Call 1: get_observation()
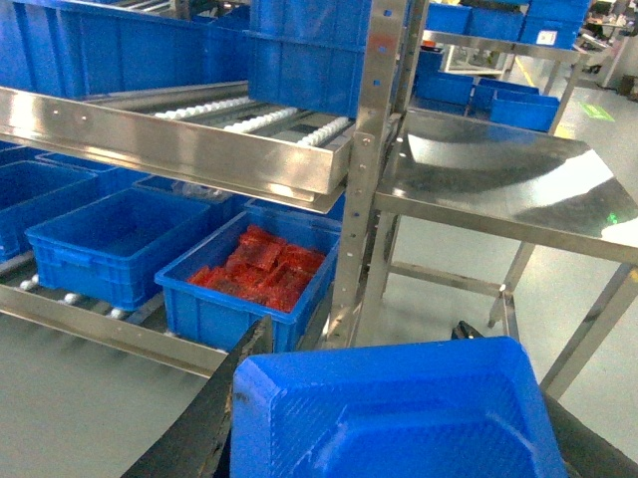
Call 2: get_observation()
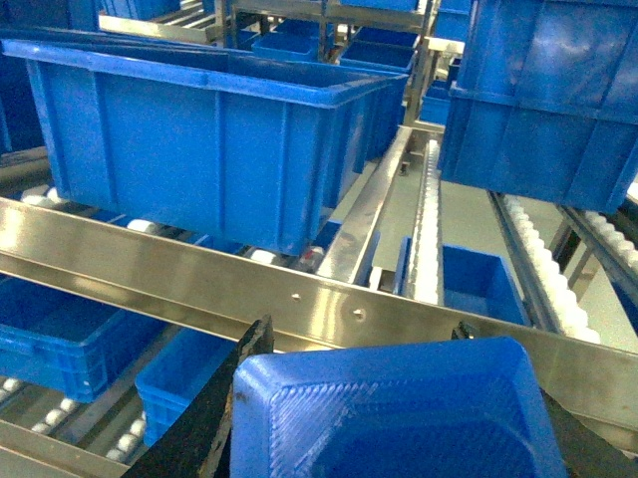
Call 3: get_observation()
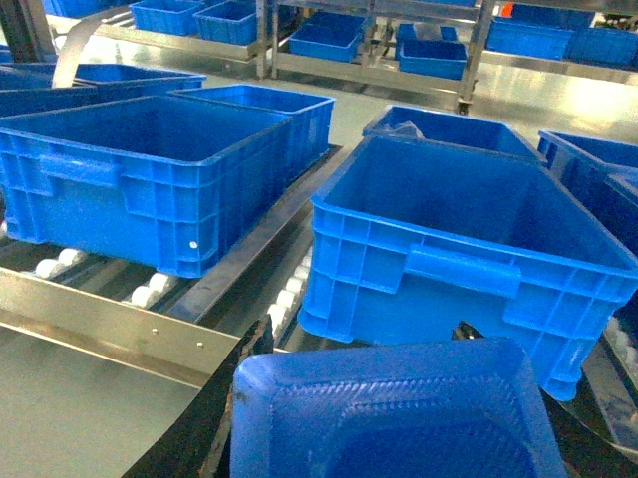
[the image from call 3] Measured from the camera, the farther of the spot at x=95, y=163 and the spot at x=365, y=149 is the spot at x=365, y=149.
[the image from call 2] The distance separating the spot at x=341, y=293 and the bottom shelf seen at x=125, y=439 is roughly 68.4 centimetres.
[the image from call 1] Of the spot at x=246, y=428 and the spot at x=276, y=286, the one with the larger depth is the spot at x=276, y=286.
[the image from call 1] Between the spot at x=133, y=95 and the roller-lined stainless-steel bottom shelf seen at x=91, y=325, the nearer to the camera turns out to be the spot at x=133, y=95.
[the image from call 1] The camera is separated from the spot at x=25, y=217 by 119.4 centimetres.
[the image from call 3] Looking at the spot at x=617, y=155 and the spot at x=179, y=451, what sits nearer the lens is the spot at x=179, y=451.
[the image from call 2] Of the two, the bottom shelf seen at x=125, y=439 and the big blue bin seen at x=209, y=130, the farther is the bottom shelf.
